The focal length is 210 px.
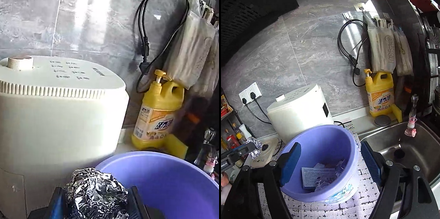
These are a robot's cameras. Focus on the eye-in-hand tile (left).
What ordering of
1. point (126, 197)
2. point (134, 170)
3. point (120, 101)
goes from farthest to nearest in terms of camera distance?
point (134, 170) → point (120, 101) → point (126, 197)

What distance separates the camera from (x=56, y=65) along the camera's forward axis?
0.315m

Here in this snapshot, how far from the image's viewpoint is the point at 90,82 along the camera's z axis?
0.856 ft

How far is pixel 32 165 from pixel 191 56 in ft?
1.671

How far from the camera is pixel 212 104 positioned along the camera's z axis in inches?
26.19

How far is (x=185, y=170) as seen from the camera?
28.2cm

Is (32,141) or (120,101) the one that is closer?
(32,141)

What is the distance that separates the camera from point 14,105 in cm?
20.7

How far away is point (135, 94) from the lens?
1.986 ft

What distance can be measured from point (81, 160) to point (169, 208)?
167 millimetres

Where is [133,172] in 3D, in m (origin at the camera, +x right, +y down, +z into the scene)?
(0.036, 0.091, 0.291)

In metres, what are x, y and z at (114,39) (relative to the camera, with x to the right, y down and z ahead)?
(0.015, -0.175, 0.490)

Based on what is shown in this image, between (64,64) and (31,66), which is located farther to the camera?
(64,64)

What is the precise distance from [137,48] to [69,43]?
193 millimetres

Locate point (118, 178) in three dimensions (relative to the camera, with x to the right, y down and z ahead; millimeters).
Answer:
(14, 95, 276)

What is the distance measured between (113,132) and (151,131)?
0.331m

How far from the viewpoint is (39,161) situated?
24.0cm

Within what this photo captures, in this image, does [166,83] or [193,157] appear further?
[193,157]

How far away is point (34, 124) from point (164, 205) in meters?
0.238

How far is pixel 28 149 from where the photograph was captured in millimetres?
230

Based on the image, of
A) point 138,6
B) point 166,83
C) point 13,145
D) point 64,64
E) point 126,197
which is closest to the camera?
point 126,197

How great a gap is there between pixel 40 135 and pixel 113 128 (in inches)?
3.90

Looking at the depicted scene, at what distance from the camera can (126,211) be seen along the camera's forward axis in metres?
0.113
